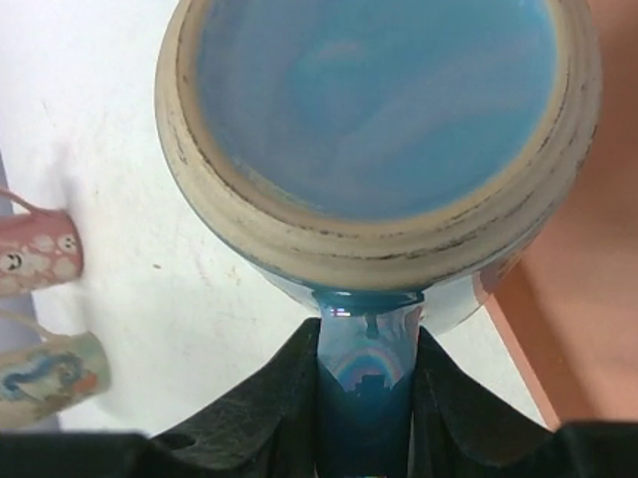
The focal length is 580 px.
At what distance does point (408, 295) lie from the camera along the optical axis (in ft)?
0.333

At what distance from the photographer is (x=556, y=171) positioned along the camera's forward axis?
93mm

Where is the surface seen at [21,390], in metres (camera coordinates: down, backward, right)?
(0.156, -0.621, -0.305)

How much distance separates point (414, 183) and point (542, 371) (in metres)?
0.169

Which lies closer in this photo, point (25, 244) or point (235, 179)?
point (235, 179)

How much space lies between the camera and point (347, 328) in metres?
0.108

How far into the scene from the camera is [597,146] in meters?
0.215

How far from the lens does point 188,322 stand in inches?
20.49

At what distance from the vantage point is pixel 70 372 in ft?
2.153

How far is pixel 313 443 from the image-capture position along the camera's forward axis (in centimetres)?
11.6

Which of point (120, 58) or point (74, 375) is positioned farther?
point (74, 375)

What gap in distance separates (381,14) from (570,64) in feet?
0.121

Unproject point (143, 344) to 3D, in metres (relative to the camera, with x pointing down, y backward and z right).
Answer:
(0.107, -0.600, -0.175)

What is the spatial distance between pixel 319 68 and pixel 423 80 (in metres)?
0.020

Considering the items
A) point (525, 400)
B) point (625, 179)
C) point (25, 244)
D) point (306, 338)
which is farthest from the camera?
point (25, 244)

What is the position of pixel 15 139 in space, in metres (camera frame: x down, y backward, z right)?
(-0.123, -0.760, -0.374)

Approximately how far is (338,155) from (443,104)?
21mm

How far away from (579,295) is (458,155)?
0.531ft

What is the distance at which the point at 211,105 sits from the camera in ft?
0.354

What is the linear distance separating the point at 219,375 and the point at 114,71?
279 mm

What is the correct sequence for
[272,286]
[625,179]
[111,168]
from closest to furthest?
[625,179]
[272,286]
[111,168]

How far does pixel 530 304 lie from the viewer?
0.242 m

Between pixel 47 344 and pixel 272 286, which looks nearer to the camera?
pixel 272 286
